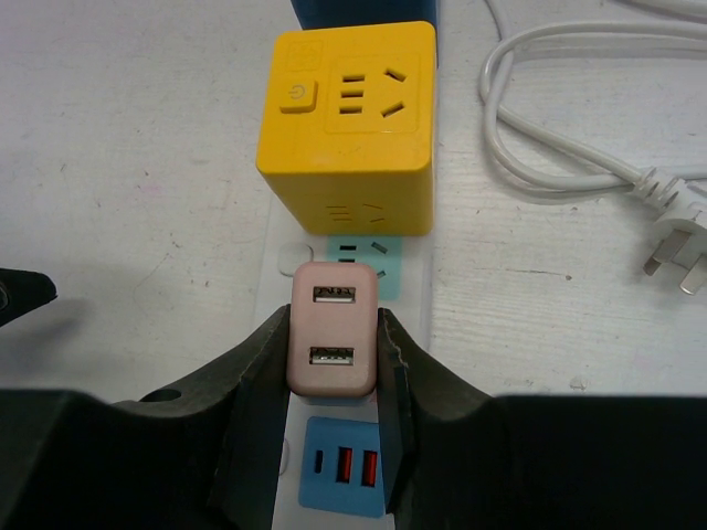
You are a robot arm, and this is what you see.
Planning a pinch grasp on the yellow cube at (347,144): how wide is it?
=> 2.3 in
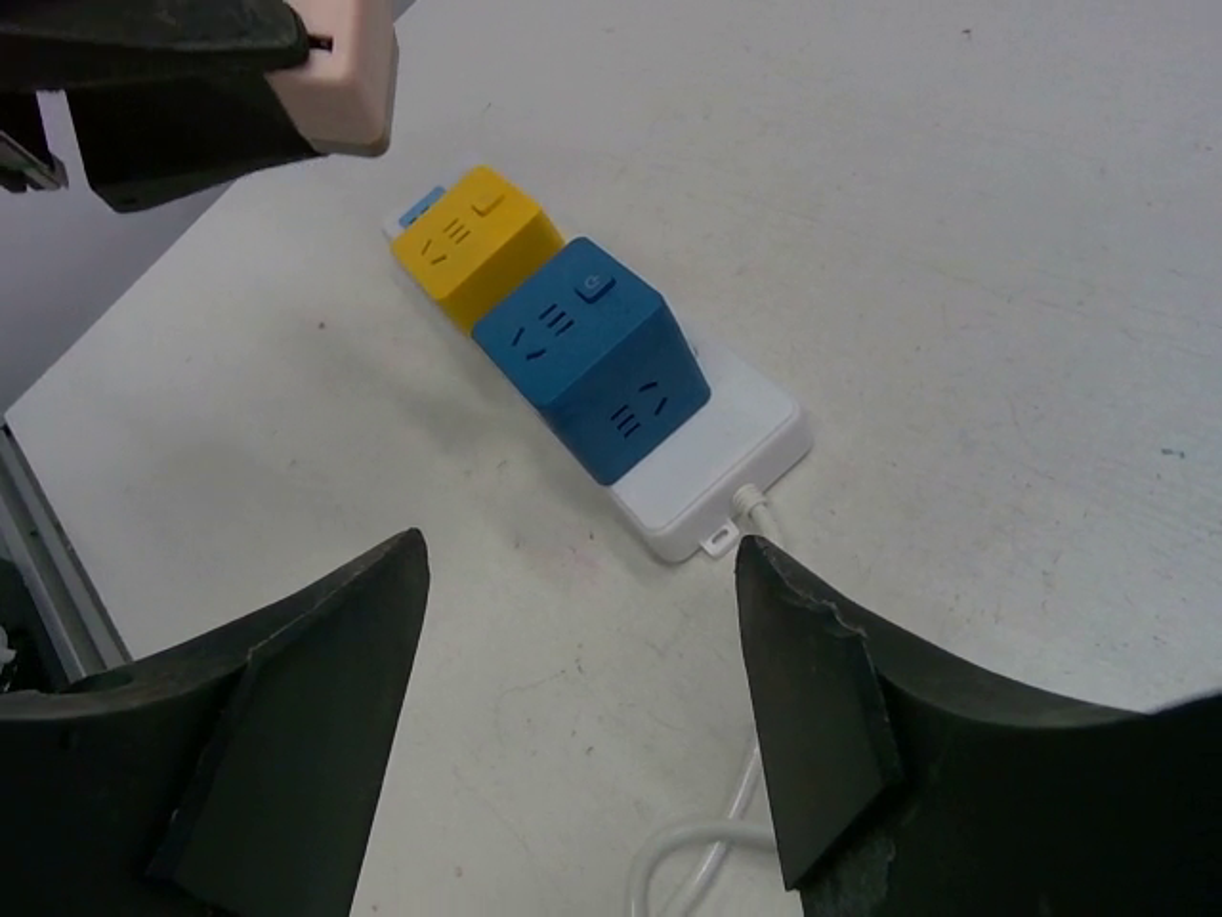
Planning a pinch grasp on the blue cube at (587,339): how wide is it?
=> 2.2 in
